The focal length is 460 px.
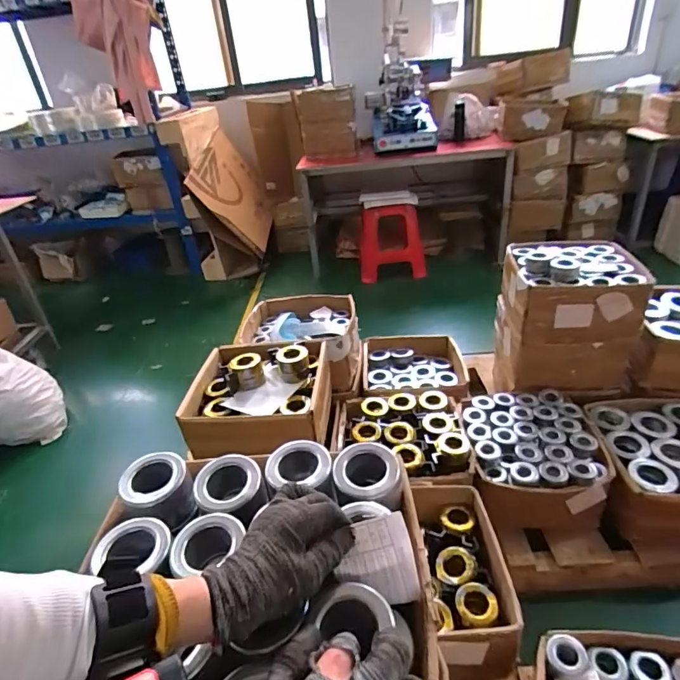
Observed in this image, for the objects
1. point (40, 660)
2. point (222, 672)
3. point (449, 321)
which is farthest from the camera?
point (449, 321)

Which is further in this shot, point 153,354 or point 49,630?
point 153,354

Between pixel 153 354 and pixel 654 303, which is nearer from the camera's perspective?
pixel 654 303

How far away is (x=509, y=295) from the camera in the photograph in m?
1.38

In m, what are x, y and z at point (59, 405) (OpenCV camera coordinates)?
(-1.169, 0.271, 1.899)

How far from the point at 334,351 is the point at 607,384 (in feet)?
2.66

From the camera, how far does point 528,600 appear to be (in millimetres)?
1122

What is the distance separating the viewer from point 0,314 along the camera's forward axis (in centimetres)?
217.9

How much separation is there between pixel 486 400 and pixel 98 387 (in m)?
2.14

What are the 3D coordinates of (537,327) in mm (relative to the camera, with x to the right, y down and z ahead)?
(545, -34, 1257)

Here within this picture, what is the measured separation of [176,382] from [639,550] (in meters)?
2.12

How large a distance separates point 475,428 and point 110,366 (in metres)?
2.09

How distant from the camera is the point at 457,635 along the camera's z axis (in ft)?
2.63

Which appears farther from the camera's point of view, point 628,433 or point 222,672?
point 628,433

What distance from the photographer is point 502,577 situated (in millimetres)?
891

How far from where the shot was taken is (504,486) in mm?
1093

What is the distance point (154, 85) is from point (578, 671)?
9.265 feet

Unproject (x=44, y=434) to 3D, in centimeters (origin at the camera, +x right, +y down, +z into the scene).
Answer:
(-118.0, 37.8, 181.8)

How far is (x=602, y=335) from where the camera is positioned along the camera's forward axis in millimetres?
1255

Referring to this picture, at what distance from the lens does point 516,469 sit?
1115mm

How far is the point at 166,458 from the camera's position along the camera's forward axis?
0.51 m

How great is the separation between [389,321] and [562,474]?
1.52m

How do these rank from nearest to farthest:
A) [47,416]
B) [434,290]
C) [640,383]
[640,383] → [47,416] → [434,290]
